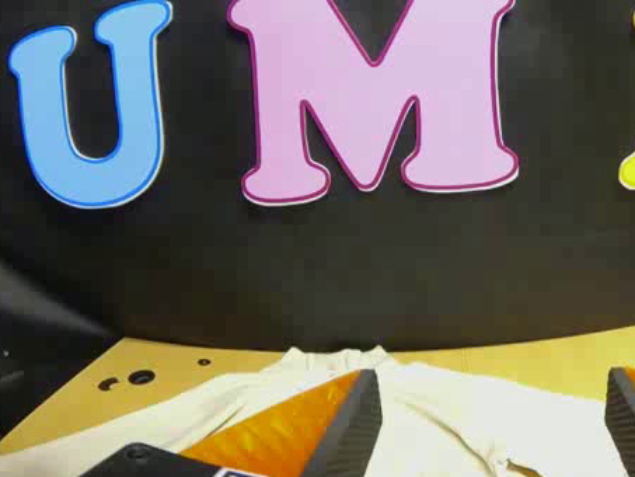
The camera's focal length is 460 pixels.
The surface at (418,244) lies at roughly 23.2 inches from the camera.
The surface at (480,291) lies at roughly 24.1 inches from the camera.
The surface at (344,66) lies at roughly 19.4 inches from the camera.
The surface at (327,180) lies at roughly 21.9 inches from the camera.
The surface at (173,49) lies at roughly 21.0 inches from the camera.
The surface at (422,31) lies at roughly 18.1 inches from the camera.
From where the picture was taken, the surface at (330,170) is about 21.8 inches away.
